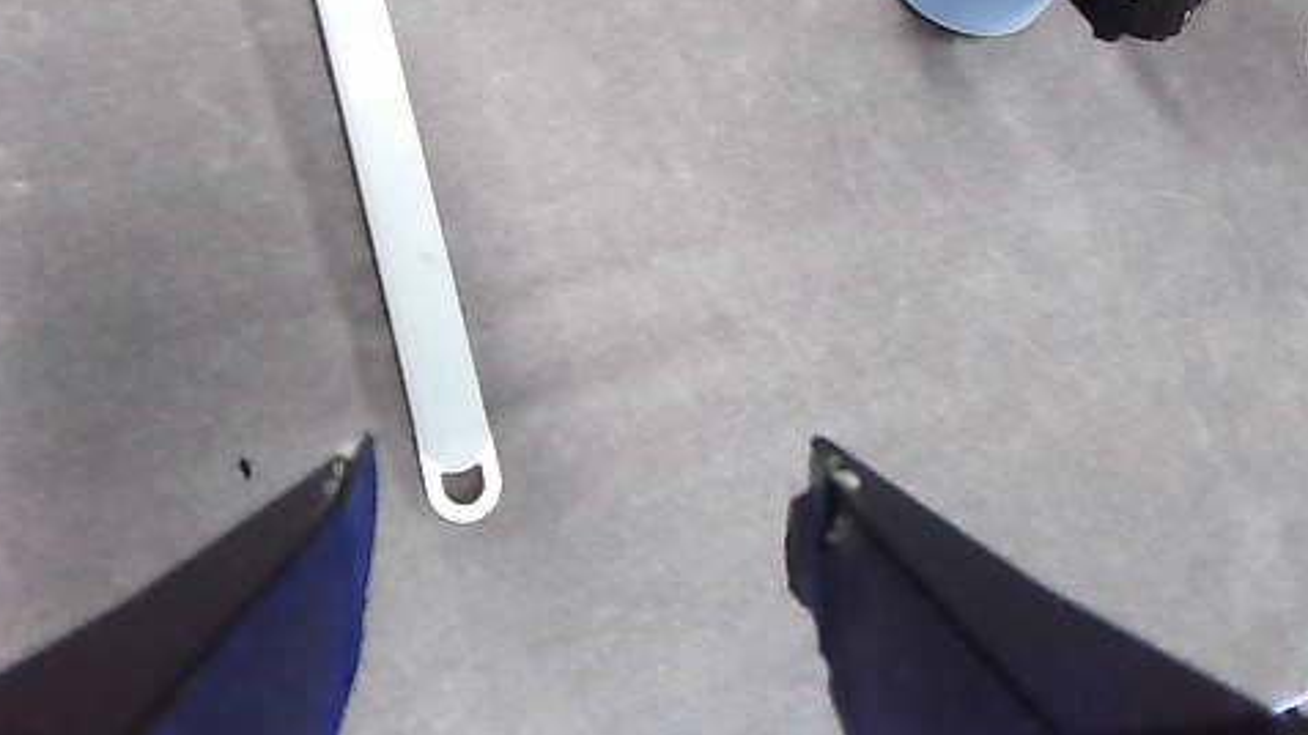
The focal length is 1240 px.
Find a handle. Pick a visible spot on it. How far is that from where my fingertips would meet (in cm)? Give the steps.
Where the fingertips would meet: at (590, 483), depth ≈ 13.3 cm
Handle: at (451, 429), depth ≈ 31.9 cm
Ahead = object depth - fingertip depth = 31.9 - 13.3 = 18.6 cm
Right of the fingertips ≈ -3.6 cm
Down from the fingertips ≈ 2.4 cm
Distance = sqrt(ahead^2 + right^2 + down^2) = sqrt(18.6^2 + (-3.6)^2 + 2.4^2) = 19.1 cm
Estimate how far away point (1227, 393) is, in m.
0.403
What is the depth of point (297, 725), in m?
0.107
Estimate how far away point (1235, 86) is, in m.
0.465
